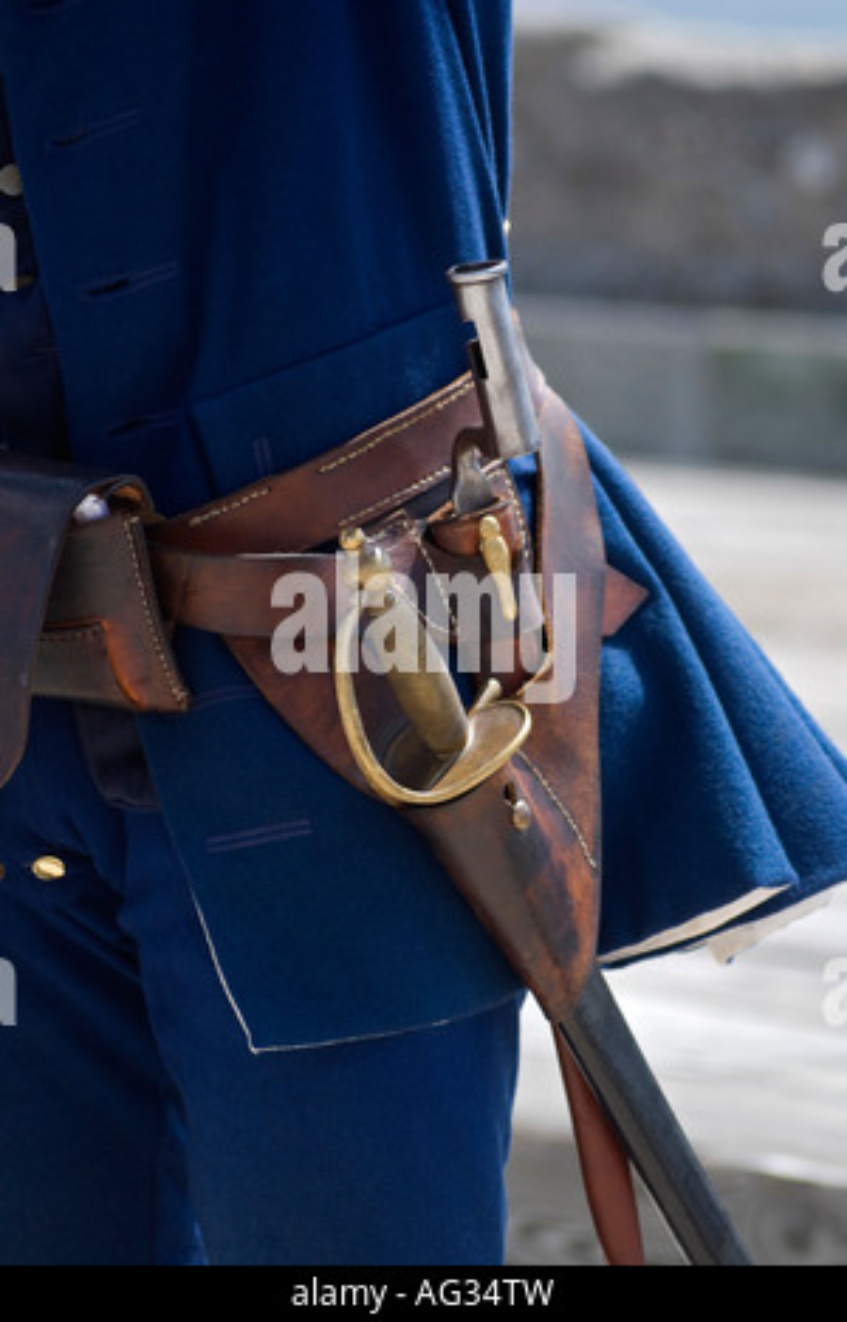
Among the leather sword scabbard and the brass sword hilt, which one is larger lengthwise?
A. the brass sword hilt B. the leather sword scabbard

B

